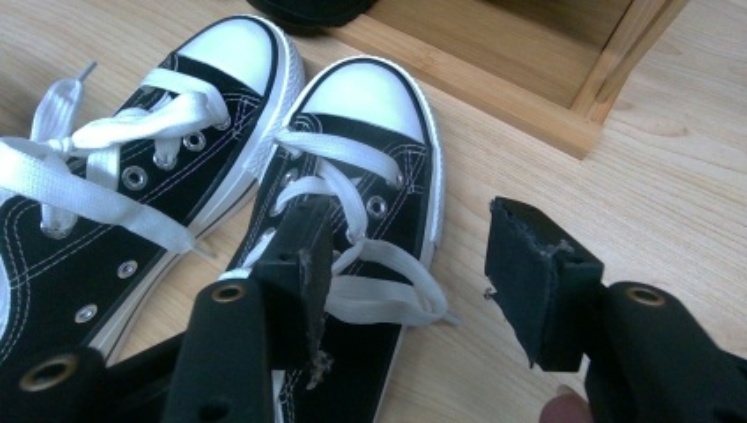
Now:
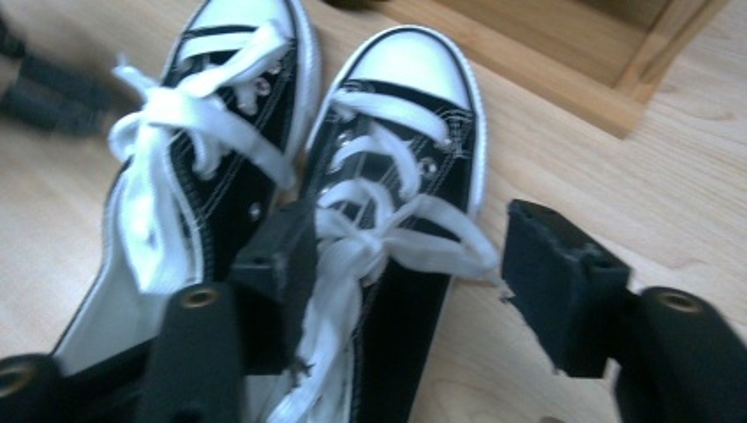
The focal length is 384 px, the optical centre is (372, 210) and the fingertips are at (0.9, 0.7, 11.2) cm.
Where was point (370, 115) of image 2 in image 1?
[316, 154]
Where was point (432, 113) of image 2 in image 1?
[383, 149]
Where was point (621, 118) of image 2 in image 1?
[578, 139]
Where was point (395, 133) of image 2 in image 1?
[342, 171]
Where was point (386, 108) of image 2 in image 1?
[333, 146]
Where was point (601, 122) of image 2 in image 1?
[560, 143]
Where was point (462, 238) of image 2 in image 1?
[414, 282]
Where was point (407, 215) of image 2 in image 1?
[353, 260]
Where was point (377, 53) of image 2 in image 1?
[330, 85]
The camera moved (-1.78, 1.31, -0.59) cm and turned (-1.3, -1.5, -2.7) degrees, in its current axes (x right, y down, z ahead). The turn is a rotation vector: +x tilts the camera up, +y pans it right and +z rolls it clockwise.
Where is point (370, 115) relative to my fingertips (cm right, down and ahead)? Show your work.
In image 1: (316, 154)
Lens distortion: small
With the camera's turn undone = (316, 154) rotated by (1.3, 1.5, 2.7) degrees = (329, 143)
Disparity in x = 329 − 370 = -41 px
Pixels from centre = 329 − 372 = -43 px
Depth = (focal length × move right − pixels from centre × move ahead) ÷ disparity = (384 × (-1.78) − (-43) × (-0.59)) ÷ (-41) = (-683.52 − 25.37) ÷ (-41) = -708.89 ÷ (-41) = 17.3 cm
Right of the camera = (x − centre x) × depth ÷ focal length = (370 − 372) × 17.3 ÷ 384 = -0.1 cm
Down from the camera = (y − centre y) × depth ÷ focal length = (115 − 210) × 17.3 ÷ 384 = -4.3 cm
From the fingertips = (right, down, depth) − fingertips = (-0.1, -4.3, 17.3) − (0.9, 0.7, 11.2) = (-1.0, -5.0, 6.1) cm
Would closing now pinch that exact spot? no
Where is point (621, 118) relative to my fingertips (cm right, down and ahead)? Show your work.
In image 1: (578, 139)
Lens distortion: small
With the camera's turn undone = (578, 139) rotated by (1.3, 1.5, 2.7) degrees = (595, 139)
Disparity in x = 595 − 621 = -26 px
Pixels from centre = 595 − 372 = 223 px
Depth = (focal length × move right − pixels from centre × move ahead) ÷ disparity = (384 × (-1.78) − 223 × (-0.59)) ÷ (-26) = (-683.52 − (-131.57)) ÷ (-26) = -551.95 ÷ (-26) = 21.2 cm
Right of the camera = (x − centre x) × depth ÷ focal length = (621 − 372) × 21.2 ÷ 384 = 13.7 cm
Down from the camera = (y − centre y) × depth ÷ focal length = (118 − 210) × 21.2 ÷ 384 = -5.1 cm
From the fingertips = (right, down, depth) − fingertips = (13.7, -5.1, 21.2) − (0.9, 0.7, 11.2) = (12.8, -5.8, 10.0) cm
Would closing now pinch that exact spot? no
